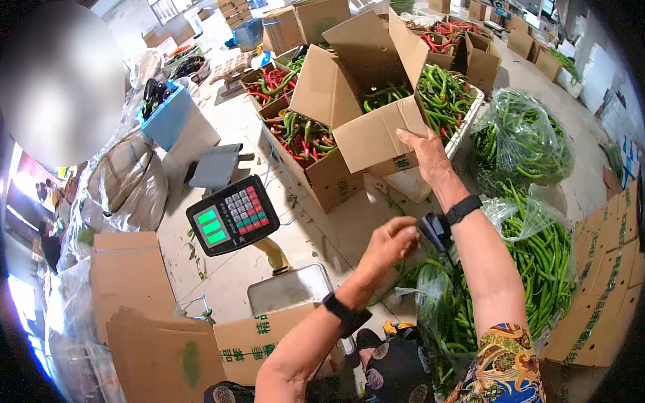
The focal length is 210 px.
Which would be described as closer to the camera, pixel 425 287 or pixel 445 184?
pixel 445 184

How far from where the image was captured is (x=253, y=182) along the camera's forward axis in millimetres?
503

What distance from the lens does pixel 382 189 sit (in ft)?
2.653

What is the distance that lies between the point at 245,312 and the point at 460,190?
0.837 m

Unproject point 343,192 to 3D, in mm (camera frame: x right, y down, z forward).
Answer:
(73, -32, 753)

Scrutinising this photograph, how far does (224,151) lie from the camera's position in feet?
2.976

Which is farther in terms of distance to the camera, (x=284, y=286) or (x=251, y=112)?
(x=251, y=112)

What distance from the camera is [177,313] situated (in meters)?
0.758

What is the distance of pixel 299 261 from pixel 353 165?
49.1 centimetres

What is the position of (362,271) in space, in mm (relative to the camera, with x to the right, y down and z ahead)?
(60, 104, 303)

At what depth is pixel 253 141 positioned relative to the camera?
3.612ft

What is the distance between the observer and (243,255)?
83.4 centimetres

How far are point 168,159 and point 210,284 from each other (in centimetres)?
79.3

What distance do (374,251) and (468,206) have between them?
16.5 centimetres

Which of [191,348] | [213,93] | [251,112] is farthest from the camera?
[213,93]

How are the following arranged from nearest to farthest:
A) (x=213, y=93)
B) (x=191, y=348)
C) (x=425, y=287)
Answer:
(x=425, y=287), (x=191, y=348), (x=213, y=93)

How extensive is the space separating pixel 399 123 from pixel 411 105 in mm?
44

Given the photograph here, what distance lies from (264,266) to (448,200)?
0.716 meters

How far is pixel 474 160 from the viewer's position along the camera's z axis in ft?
2.211

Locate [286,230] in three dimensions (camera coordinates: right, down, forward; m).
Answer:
(-0.148, 0.119, 0.861)

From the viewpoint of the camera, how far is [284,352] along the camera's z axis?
246 mm

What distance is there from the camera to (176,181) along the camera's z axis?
1.034 metres
